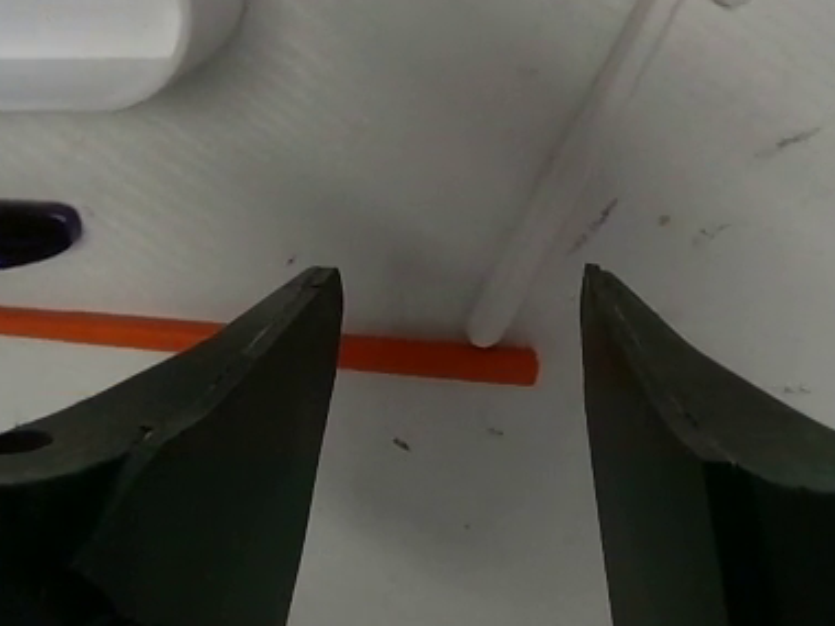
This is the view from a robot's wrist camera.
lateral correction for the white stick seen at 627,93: right
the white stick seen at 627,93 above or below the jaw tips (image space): above
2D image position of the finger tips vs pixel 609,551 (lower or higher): higher
